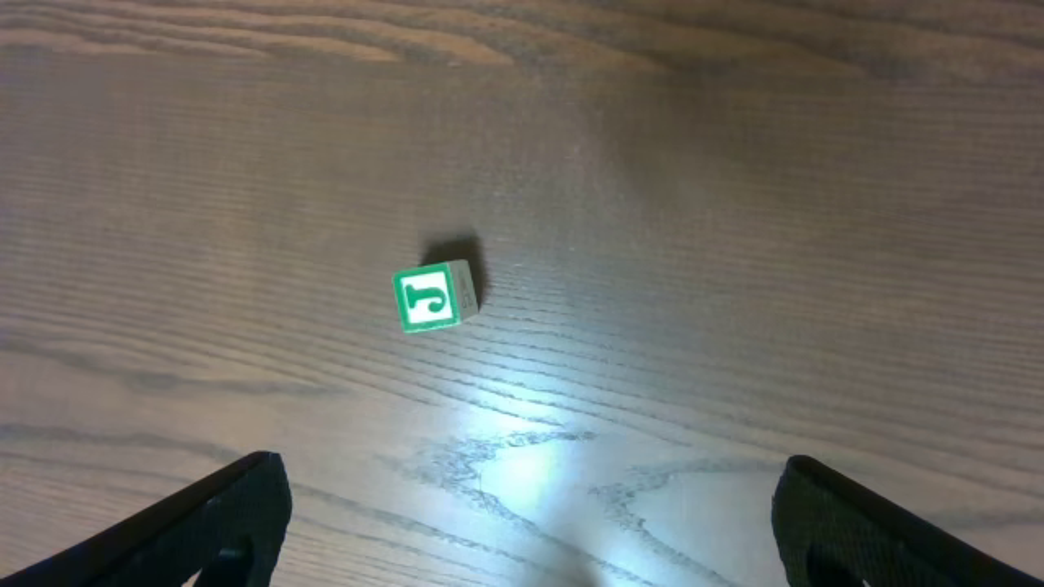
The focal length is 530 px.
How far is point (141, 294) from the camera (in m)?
0.318
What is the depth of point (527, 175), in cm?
26.6
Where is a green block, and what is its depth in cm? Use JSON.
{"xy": [433, 286], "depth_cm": 24.5}
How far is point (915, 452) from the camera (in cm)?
24.4
